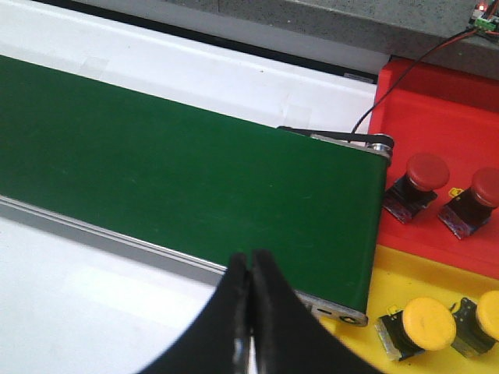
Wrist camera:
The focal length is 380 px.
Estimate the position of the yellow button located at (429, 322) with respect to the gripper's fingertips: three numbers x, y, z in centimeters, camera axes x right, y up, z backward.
(12.9, -7.3, -16.4)
